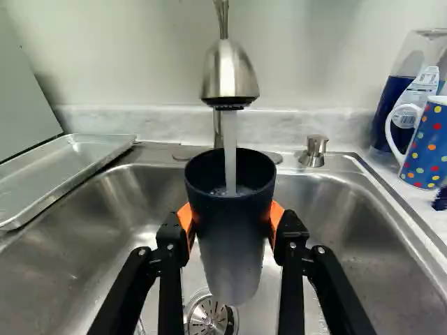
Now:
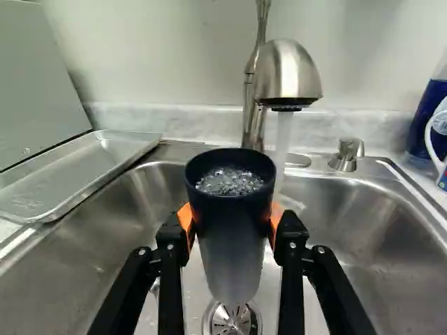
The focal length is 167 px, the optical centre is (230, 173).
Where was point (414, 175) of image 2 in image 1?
[378, 168]
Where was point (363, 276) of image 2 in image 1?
hidden
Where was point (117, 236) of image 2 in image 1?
[89, 242]
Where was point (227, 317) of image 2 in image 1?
[205, 317]
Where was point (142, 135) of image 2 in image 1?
[115, 138]
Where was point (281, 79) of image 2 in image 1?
[220, 79]
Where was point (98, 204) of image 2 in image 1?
[66, 210]
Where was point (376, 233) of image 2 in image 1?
[344, 224]
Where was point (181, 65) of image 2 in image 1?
[152, 65]
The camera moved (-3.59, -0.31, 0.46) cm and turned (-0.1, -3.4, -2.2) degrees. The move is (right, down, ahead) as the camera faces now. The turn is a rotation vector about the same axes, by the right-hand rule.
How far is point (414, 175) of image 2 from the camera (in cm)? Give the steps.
In image 1: (378, 168)
Lens distortion: too large to triangulate
Estimated depth ≈ 32.4 cm
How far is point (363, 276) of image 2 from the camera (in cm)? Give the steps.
In image 1: hidden, so can't triangulate
Estimated depth ≈ 33.6 cm
